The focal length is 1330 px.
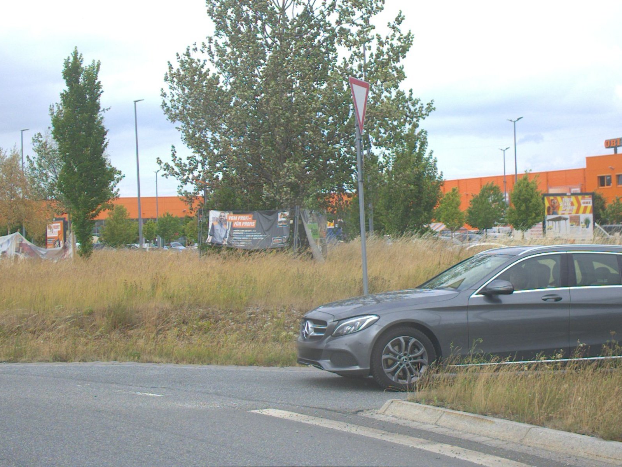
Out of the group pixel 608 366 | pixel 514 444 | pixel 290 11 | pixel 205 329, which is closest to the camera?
pixel 514 444

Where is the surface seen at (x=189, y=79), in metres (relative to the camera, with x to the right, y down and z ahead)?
(-3.19, -4.01, 34.91)

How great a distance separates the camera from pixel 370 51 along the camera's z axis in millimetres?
33742

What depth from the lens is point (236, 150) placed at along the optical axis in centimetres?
3234

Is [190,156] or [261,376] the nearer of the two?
[261,376]

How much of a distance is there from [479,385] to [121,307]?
11351mm

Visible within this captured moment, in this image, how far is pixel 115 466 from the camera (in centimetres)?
875

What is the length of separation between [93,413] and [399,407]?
2674 mm

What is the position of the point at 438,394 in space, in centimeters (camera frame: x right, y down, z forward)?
(106, 133, 1110)

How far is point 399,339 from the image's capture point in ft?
42.8

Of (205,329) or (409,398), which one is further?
(205,329)

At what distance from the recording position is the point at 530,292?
14735 millimetres

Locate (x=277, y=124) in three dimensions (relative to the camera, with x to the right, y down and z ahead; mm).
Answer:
(-864, -2782, 34287)

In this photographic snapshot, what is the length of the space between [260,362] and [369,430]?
6.57 metres

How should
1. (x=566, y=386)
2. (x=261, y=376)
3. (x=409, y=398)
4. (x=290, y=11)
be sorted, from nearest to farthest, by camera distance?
(x=566, y=386) → (x=409, y=398) → (x=261, y=376) → (x=290, y=11)

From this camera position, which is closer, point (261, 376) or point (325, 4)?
point (261, 376)

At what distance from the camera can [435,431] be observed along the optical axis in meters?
10.2

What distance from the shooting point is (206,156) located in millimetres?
34392

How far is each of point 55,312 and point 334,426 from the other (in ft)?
38.9

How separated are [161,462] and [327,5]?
2619 cm

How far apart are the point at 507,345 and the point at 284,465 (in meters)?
5.04

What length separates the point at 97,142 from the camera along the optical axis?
39.9 meters

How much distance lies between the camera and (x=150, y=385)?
45.3 ft
